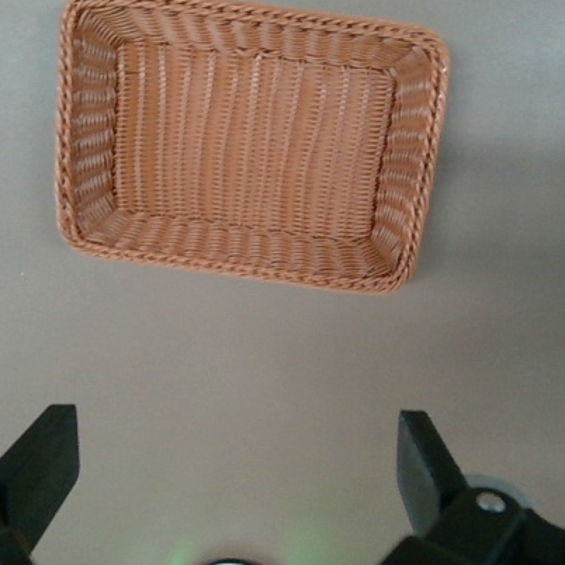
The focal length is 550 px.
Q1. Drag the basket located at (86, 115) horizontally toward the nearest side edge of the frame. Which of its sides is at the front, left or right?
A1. left

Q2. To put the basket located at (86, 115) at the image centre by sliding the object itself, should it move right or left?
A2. right

